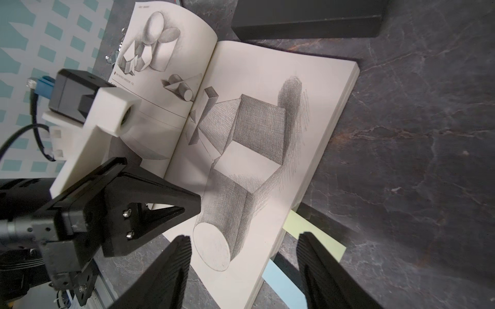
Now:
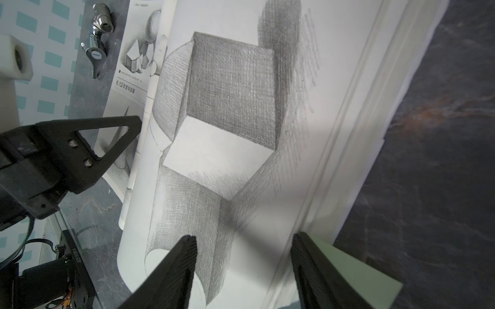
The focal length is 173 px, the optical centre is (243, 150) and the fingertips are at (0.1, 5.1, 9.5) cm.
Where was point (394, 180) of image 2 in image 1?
[325, 171]
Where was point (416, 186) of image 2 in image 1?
[335, 174]
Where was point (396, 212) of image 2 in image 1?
[326, 188]
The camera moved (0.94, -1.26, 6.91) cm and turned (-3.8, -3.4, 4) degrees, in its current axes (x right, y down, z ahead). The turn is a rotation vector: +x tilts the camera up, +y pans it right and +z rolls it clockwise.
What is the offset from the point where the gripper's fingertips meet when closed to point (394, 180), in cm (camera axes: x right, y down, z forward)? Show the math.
Same point in image 1: (325, 171)
Lens distortion: small
Corrected for the turn = (325, 171) rotated by (3.8, 3.4, -4) degrees = (338, 154)
Parallax in x = 338 − 394 = -56 px
Pixels from centre = 338 − 243 = 95 px
Depth = (focal length × move right − pixels from centre × move ahead) ÷ parallax = (173 × 0.94 − 95 × 6.91) ÷ (-56) = (162.62 − 656.45) ÷ (-56) = -493.83 ÷ (-56) = 8.8 cm
Right of the camera = (x − centre x) × depth ÷ focal length = (394 − 243) × 8.8 ÷ 173 = 7.7 cm
Down from the camera = (y − centre y) × depth ÷ focal length = (180 − 150) × 8.8 ÷ 173 = 1.5 cm
Offset = (right, down, depth) − fingertips = (7.7, 1.5, 8.8) − (0.1, 5.1, 9.5) = (7.6, -3.6, -0.7) cm
Between the fingers? no
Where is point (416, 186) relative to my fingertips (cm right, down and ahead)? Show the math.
Same point in image 1: (335, 174)
Lens distortion: small
Corrected for the turn = (335, 174) rotated by (3.8, 3.4, -4) degrees = (349, 156)
Parallax in x = 349 − 416 = -67 px
Pixels from centre = 349 − 243 = 106 px
Depth = (focal length × move right − pixels from centre × move ahead) ÷ parallax = (173 × 0.94 − 106 × 6.91) ÷ (-67) = (162.62 − 732.46) ÷ (-67) = -569.84 ÷ (-67) = 8.5 cm
Right of the camera = (x − centre x) × depth ÷ focal length = (416 − 243) × 8.5 ÷ 173 = 8.5 cm
Down from the camera = (y − centre y) × depth ÷ focal length = (186 − 150) × 8.5 ÷ 173 = 1.8 cm
Offset = (right, down, depth) − fingertips = (8.5, 1.8, 8.5) − (0.1, 5.1, 9.5) = (8.4, -3.3, -1.0) cm
Between the fingers? no
